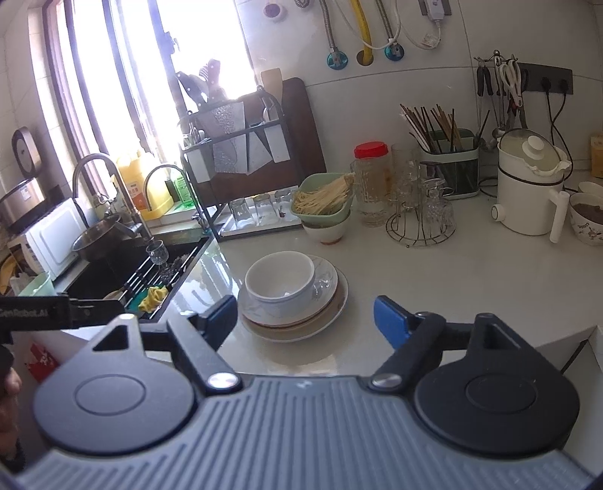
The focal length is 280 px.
Tell me how far it is between the bowls seen at (x=280, y=283) and the plates seen at (x=294, y=320). Use a full sentence.
Measured point to point, the bowls seen at (x=280, y=283) and the plates seen at (x=294, y=320) are 112 mm apart.

By how much does the camera's distance to the point at (x=286, y=61) exceed its distance to the bowls seen at (x=280, y=283)? Use a full sentence.
The depth gap between the bowls seen at (x=280, y=283) and the farther point at (x=286, y=61) is 163 mm.

Depth-wise, how much farther is the point at (x=100, y=176) than the plates seen at (x=294, y=320)? Use a full sentence.
The difference in camera distance, the point at (x=100, y=176) minus the plates seen at (x=294, y=320), is 734 mm.

Please estimate how far the point at (x=100, y=176) lies from the point at (x=355, y=205). Use a full sentence.
In the real scene, the point at (x=100, y=176) and the point at (x=355, y=205) are separated by 1275 mm, point to point.

How far does the camera sit from the point at (x=271, y=167)? Use a full sentence.
The distance from the camera to the point at (x=271, y=167) is 722 mm.

Which is at a greater distance from the camera, the point at (x=95, y=89) or the point at (x=511, y=288)? Use a full sentence.
Comparing the point at (x=511, y=288) and the point at (x=95, y=89), the more distant object is the point at (x=95, y=89).

Could you estimate how far the point at (x=172, y=98) is from the camera? Use a full sentence.
The distance from the camera to the point at (x=172, y=98) is 853 mm.

The point at (x=286, y=61) is how far from the point at (x=271, y=167)? Use a full sentence.
As the crow flies, the point at (x=271, y=167) to the point at (x=286, y=61) is 306 mm.

